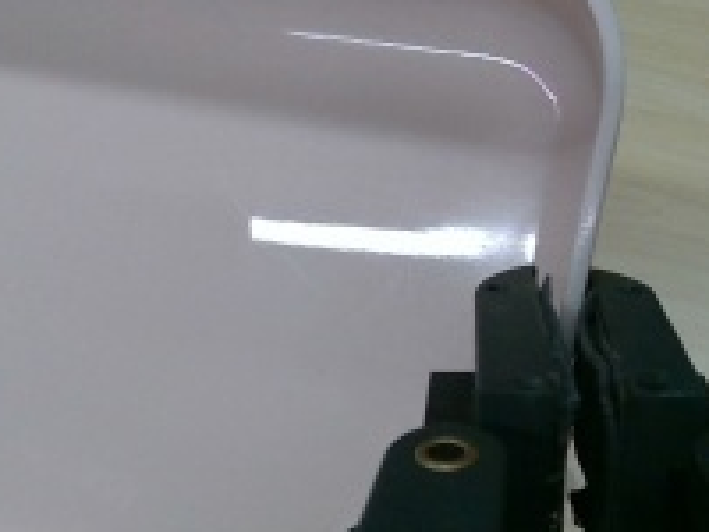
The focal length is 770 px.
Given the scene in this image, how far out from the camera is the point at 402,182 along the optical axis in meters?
0.174

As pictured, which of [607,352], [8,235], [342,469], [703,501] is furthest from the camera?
[8,235]

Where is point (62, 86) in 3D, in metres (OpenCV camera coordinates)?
(-0.073, -0.046, 0.214)

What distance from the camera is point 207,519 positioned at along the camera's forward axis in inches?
7.10

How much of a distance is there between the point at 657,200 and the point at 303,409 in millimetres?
181

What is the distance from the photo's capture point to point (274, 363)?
18.1 centimetres

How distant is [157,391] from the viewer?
0.632 ft

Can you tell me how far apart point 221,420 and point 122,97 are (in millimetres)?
85

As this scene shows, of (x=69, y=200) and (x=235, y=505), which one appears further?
(x=69, y=200)

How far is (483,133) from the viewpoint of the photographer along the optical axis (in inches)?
6.52

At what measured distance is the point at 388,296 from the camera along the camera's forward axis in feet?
0.562

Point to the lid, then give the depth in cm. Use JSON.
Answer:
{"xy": [150, 232], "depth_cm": 20.0}

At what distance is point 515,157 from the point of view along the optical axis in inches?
6.41

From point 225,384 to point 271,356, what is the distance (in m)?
0.013

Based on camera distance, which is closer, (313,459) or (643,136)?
(313,459)

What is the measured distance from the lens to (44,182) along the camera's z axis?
21.4cm

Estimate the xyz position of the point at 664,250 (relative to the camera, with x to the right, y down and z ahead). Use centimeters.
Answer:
(11.7, -0.6, 27.7)

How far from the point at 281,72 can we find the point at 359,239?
0.142 ft
